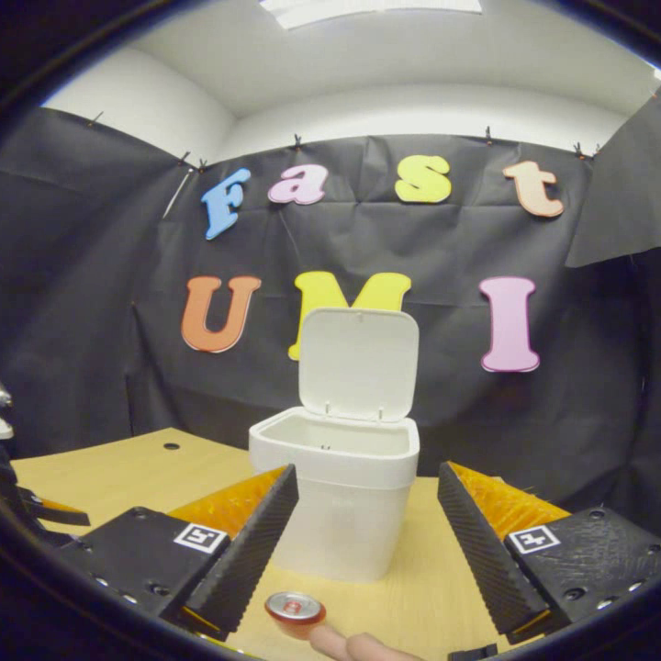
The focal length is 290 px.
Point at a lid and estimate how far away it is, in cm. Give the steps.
Pixel: (358, 342)
Edge pixels: (300, 361), (416, 366)
Size in pixels = sqrt((416 - 300)**2 + (366 - 361)**2) = 116 px
True size ~ 19.3 cm
Distance = focal length * true size / size in pixels = 290 * 19.3 / 116 = 48.2 cm
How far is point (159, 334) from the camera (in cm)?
91.6
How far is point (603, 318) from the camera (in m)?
0.668
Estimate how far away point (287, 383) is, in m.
0.852
